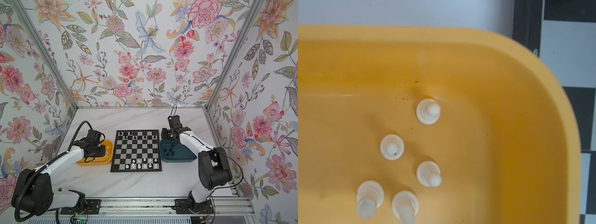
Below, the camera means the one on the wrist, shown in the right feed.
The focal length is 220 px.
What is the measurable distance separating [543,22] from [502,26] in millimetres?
25

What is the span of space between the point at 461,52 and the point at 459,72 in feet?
0.07

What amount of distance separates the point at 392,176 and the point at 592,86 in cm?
13.4

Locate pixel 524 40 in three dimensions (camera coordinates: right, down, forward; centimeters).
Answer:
(4.3, -3.8, 14.9)

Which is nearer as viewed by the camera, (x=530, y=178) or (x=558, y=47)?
(x=530, y=178)

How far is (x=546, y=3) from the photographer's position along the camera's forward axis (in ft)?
0.51

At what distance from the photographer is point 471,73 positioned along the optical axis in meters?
0.12

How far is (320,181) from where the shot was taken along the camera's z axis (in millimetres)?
130

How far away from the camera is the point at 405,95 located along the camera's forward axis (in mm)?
147

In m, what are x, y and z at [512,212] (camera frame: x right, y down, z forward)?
(0.036, 0.054, 0.134)

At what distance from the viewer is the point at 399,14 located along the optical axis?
15.2 cm

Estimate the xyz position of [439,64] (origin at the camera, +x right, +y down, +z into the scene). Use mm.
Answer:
(-5, -21, 111)

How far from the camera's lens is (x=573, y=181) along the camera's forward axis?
102 millimetres

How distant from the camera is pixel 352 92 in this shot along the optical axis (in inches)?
5.44

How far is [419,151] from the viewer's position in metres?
0.15

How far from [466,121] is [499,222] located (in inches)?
2.48

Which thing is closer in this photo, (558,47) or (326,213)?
(326,213)

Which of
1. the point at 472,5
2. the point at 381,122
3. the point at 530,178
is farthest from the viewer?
the point at 472,5

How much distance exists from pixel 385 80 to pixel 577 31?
0.388 ft

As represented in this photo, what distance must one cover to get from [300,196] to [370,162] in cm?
5.3

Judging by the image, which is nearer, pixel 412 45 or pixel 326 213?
pixel 412 45

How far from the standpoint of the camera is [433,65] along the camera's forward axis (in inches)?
4.41

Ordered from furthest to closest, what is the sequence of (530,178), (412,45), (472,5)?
(472,5) > (530,178) > (412,45)
